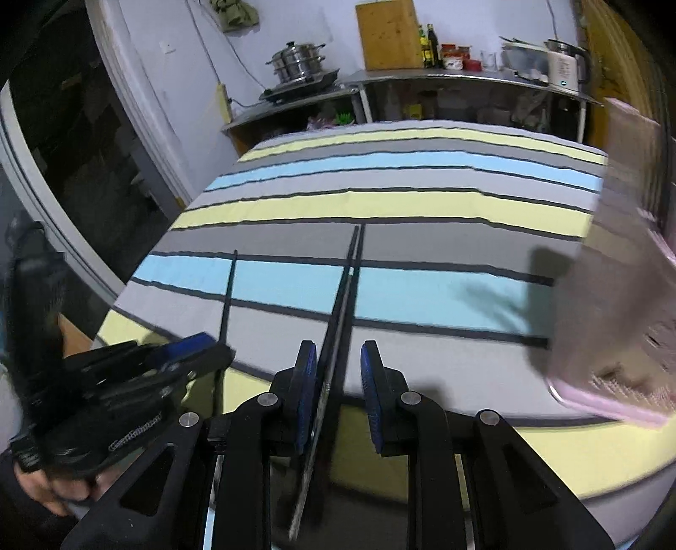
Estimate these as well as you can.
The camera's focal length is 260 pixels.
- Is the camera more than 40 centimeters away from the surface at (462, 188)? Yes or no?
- No.
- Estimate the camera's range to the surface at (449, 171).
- 25.4 centimeters.
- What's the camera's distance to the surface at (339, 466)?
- 11.4 centimeters.
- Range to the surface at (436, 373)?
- 13.3 centimeters.
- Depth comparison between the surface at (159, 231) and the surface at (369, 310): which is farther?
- The surface at (159, 231).
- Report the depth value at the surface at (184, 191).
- 109.6 centimeters.
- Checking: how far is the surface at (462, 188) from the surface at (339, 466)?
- 25.9 centimeters.
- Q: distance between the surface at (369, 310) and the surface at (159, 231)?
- 259.0 centimeters.
